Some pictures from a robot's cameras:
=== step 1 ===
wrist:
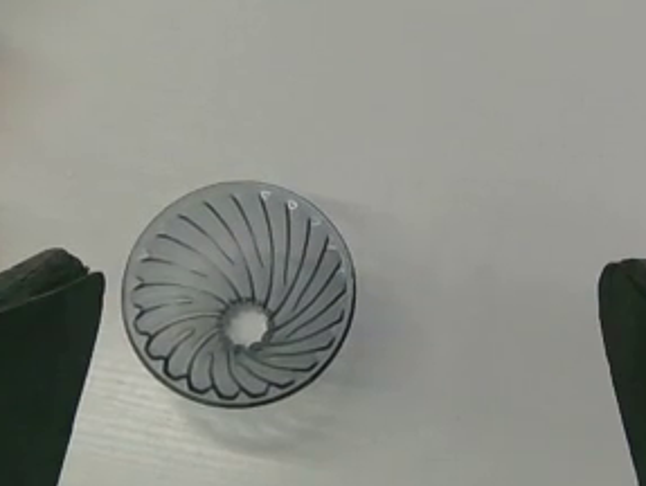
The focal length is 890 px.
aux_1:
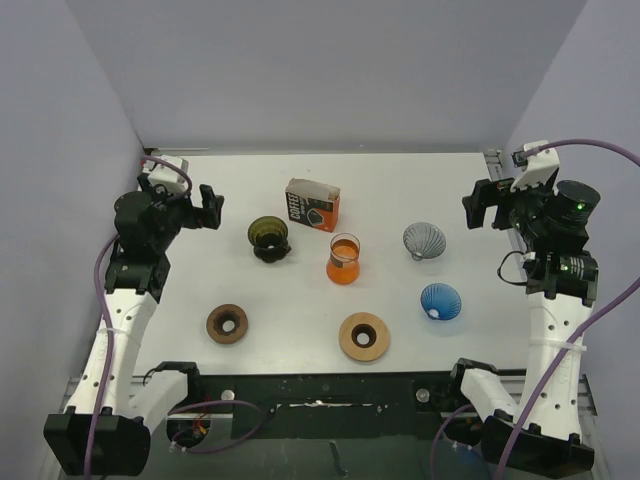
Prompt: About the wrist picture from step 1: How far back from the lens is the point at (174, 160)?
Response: 0.533 metres

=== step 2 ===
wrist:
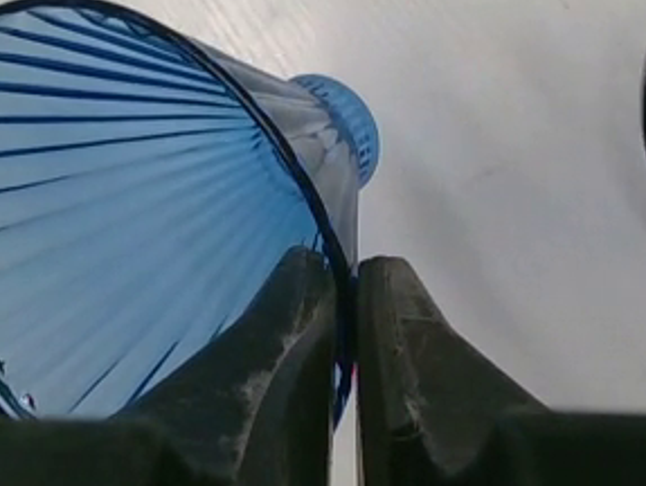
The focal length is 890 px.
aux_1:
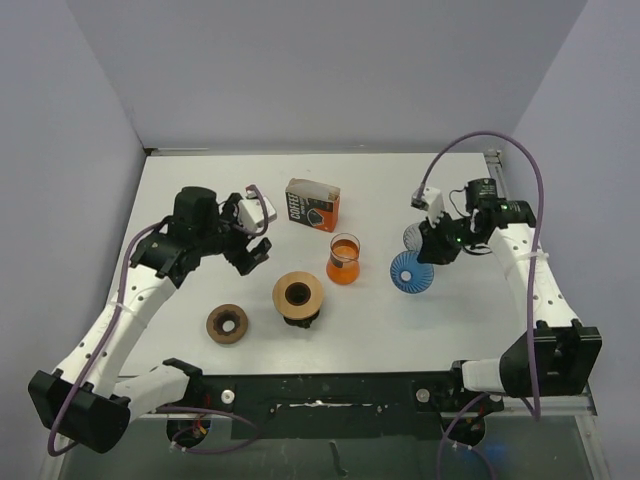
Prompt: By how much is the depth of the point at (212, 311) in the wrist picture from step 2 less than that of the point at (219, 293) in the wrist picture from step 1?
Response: 0.281 metres

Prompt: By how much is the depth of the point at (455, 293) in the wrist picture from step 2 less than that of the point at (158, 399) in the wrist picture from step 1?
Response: 0.161 metres

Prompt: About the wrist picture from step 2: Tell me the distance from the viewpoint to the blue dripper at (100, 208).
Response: 0.192 metres

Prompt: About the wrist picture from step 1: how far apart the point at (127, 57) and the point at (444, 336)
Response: 0.261 metres

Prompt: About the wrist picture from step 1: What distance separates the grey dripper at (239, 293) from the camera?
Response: 0.488 metres

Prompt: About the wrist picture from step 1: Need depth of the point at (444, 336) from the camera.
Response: 0.503 metres

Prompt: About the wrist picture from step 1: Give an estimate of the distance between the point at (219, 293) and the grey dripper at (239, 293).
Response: 0.013 metres

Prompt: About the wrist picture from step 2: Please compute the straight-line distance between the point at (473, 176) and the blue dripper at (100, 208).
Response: 0.160 metres

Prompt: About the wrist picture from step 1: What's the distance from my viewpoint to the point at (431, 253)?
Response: 0.518 metres

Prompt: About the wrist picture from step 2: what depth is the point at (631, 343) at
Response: 0.318 metres

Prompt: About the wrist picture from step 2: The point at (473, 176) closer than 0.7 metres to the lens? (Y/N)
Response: Y

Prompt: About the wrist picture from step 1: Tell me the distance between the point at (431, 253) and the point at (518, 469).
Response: 0.128 metres

